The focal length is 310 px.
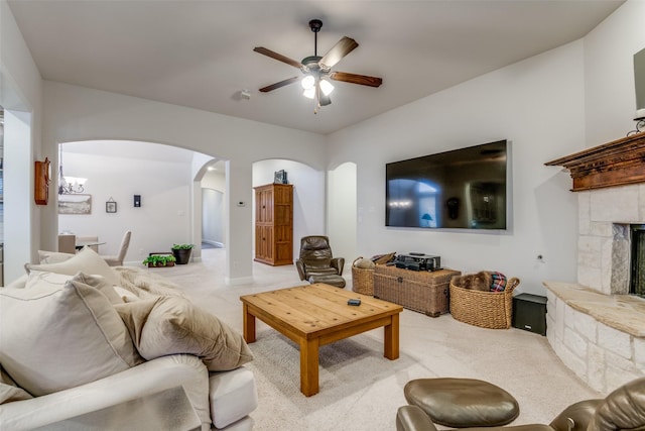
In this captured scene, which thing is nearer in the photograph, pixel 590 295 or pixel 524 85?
pixel 590 295

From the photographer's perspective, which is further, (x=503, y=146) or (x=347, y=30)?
(x=503, y=146)

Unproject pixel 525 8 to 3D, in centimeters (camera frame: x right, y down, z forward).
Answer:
(168, -171, 254)

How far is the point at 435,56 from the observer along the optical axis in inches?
129

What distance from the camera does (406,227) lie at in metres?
4.66

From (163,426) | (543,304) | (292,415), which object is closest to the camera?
(163,426)

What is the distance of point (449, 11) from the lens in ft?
8.41

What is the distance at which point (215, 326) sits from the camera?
1.25m

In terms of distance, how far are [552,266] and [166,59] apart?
4692 millimetres

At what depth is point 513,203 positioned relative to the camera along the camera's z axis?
3508 mm

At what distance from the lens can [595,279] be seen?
104 inches

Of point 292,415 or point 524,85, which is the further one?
point 524,85

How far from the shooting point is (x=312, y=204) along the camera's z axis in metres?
6.93

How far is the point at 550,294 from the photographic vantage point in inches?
112

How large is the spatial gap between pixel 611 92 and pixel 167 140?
17.4 ft

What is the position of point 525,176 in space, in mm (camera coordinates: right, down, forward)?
(2261, -438, 3408)

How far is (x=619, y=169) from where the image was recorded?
93.7 inches

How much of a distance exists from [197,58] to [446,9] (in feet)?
8.29

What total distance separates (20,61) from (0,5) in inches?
22.0

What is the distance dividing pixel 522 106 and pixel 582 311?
2285mm

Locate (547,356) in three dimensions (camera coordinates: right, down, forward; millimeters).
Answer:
(1907, 1194, 2592)

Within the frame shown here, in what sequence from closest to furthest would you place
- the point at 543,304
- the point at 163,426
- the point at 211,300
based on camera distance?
1. the point at 163,426
2. the point at 543,304
3. the point at 211,300

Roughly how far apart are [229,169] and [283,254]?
2.97 meters
